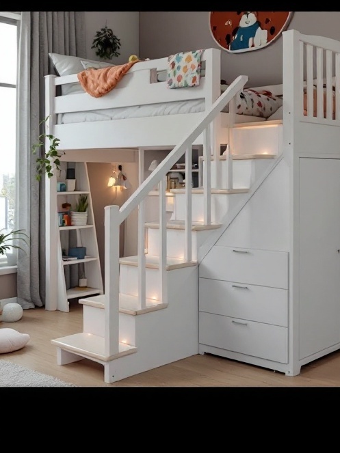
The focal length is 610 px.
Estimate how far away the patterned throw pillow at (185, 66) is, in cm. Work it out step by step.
Edges: (185, 52), (185, 88)
True span ≈ 21.8 cm
Apparent span = 88 - 52 = 36 px
Depth = focal length * true span / apparent span = 610 * 21.8 / 36 = 369.4 cm
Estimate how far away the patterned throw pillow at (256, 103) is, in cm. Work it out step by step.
Edges: (237, 98), (282, 105)
True span ≈ 30.1 cm
Apparent span = sqrt((282 - 237)^2 + (105 - 98)^2) = 46 px
Depth = focal length * true span / apparent span = 610 * 30.1 / 46 = 399.2 cm
